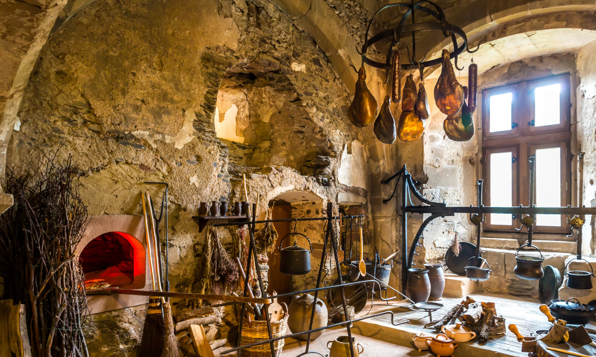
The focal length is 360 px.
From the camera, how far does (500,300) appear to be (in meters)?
5.05

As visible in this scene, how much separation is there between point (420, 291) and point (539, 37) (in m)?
3.62

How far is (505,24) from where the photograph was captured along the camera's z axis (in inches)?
180

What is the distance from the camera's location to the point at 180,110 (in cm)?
326

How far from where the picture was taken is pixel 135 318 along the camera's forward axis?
2895mm

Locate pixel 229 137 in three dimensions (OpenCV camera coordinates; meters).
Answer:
(-0.94, -0.56, 4.94)

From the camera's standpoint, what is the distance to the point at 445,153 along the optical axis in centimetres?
555

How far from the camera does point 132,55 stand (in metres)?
2.96

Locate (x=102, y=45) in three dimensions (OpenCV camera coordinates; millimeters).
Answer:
(-1515, -1034, 2793)

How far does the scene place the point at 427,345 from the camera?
11.4 ft

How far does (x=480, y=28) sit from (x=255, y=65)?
2868 mm

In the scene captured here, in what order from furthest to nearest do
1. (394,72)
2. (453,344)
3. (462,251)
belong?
(462,251) → (453,344) → (394,72)

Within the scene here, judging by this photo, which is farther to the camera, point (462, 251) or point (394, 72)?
point (462, 251)

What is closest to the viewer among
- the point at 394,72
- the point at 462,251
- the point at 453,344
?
the point at 394,72

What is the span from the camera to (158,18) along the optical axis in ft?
10.3

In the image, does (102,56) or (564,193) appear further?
(564,193)

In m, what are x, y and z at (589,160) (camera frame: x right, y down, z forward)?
(3.91, -0.24, 4.83)

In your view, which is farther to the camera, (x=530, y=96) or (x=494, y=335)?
(x=530, y=96)

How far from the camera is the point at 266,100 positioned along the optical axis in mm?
4715

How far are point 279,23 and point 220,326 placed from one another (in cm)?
335

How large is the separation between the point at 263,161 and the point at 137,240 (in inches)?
82.2

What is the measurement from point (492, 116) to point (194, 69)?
191 inches

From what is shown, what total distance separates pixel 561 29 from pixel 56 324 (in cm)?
576
